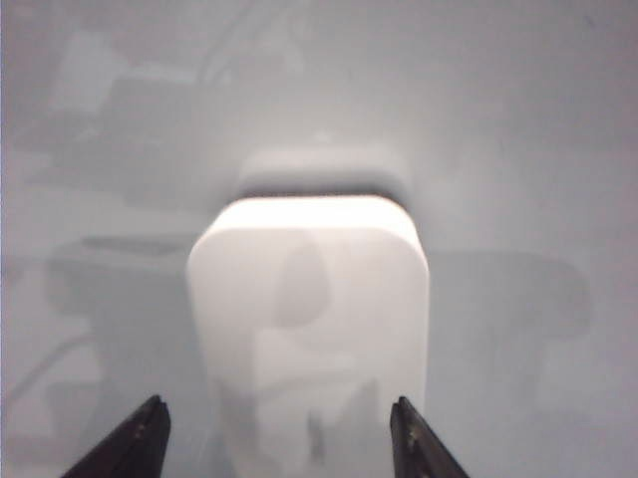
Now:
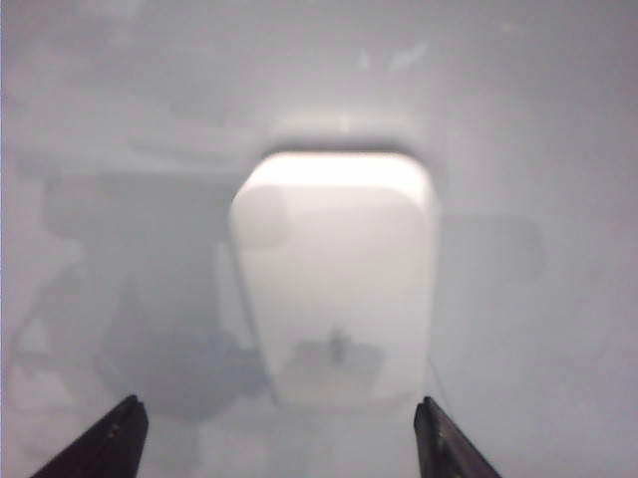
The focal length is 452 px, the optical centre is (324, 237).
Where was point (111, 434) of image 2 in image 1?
on the gripper
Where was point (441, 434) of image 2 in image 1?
on the gripper
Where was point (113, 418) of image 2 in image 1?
on the gripper
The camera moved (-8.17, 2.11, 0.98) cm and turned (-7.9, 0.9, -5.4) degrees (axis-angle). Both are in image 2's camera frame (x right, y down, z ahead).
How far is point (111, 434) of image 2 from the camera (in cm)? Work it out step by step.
Match in image 1: it moves with the camera, so can't triangulate
Estimated depth: about 8.8 cm
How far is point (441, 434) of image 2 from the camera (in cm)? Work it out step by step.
Match in image 1: it moves with the camera, so can't triangulate
Estimated depth: about 9.1 cm
